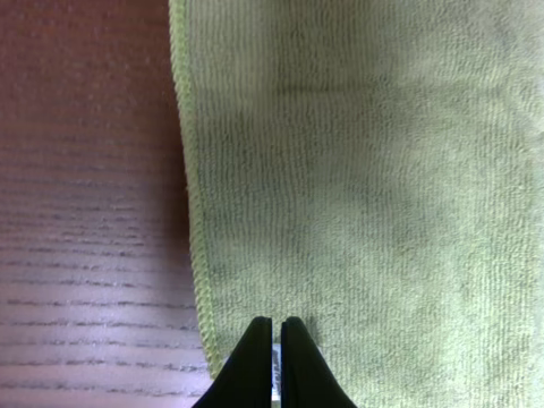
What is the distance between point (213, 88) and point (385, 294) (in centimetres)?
9.4

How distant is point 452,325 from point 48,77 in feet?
0.538

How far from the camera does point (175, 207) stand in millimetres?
124

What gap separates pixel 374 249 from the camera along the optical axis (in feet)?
0.437

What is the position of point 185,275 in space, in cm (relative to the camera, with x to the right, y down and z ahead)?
(-3.0, 2.5, 12.7)

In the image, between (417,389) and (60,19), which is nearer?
(60,19)

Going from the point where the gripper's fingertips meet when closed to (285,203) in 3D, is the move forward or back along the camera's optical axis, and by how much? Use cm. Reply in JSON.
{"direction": "forward", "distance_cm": 3.2}

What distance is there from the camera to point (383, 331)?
0.135m

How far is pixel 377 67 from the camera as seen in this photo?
127 millimetres

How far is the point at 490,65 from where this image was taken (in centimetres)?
13.2

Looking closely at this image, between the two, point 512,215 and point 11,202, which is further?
point 512,215

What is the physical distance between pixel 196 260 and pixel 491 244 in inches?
4.37

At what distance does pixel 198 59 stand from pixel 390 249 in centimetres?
9.3

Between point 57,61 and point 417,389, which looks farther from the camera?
point 417,389

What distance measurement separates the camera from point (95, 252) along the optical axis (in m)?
0.121

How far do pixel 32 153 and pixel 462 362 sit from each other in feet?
0.556

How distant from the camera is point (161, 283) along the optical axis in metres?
0.126

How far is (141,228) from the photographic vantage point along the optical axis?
123 mm

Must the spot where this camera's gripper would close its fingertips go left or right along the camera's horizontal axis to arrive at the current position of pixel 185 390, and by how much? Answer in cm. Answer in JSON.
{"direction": "left", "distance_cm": 3.1}

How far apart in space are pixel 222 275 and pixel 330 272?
3.8 cm

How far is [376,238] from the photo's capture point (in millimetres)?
133

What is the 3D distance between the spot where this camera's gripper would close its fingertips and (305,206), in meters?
0.048

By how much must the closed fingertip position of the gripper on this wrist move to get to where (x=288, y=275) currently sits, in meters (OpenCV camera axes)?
(0.006, -0.009, 0.034)

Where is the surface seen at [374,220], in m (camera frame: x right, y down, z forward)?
(0.037, 0.006, 0.133)

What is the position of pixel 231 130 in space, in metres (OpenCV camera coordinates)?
(-0.013, -0.024, 0.123)
